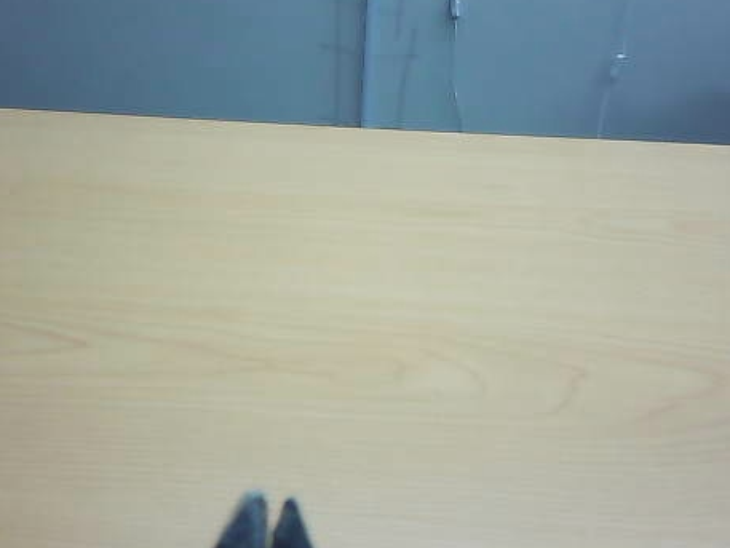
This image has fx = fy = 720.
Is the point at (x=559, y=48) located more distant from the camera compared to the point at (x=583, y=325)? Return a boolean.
true
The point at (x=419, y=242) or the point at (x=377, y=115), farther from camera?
the point at (x=377, y=115)
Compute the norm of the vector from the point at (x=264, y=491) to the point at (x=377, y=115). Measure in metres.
roughly 1.79 m
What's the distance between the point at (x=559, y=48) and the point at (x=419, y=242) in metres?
roughly 1.57 m
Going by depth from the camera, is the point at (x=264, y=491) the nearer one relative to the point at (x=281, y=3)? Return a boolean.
true
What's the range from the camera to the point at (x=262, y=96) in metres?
roughly 2.01 m
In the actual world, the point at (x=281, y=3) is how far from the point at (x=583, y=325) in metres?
roughly 1.67 m
